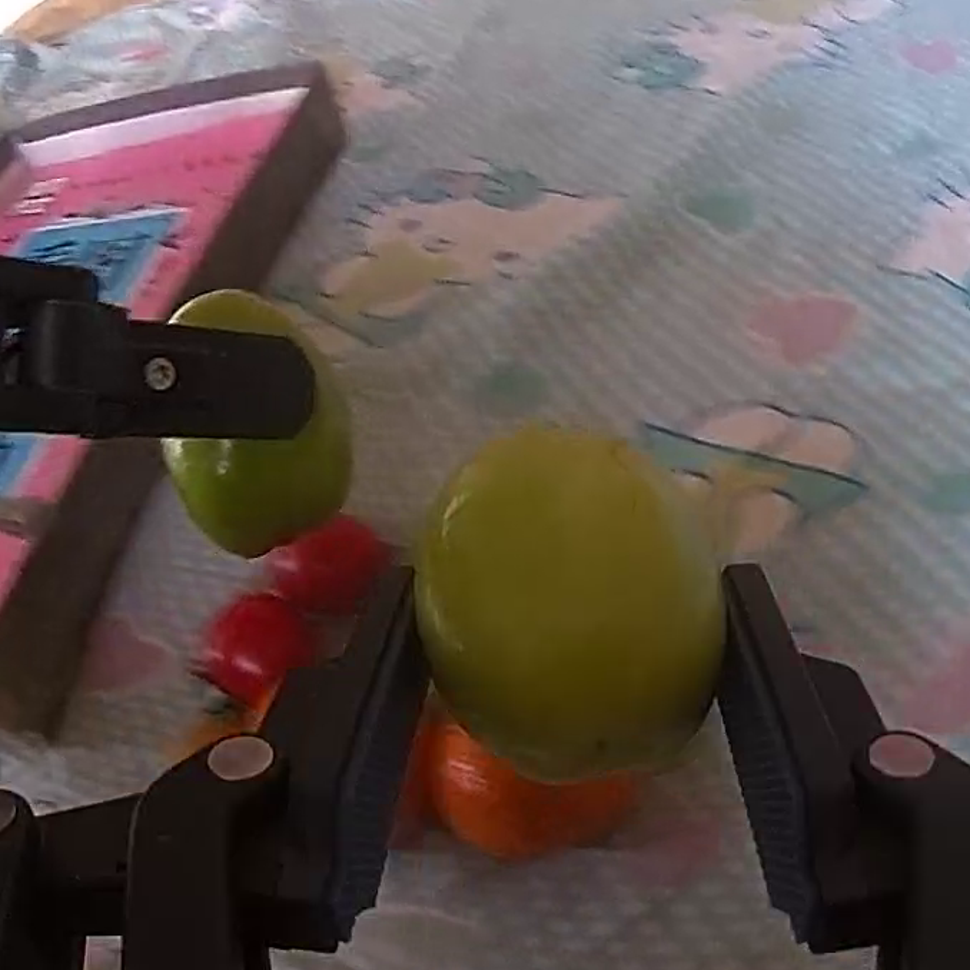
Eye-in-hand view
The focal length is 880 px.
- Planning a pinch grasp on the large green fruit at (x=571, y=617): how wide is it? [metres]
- 0.038 metres
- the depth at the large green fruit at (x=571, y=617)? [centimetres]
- 10.3 centimetres
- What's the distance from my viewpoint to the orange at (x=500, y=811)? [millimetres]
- 156 millimetres
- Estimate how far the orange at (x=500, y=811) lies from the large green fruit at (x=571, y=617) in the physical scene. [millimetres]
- 80 millimetres
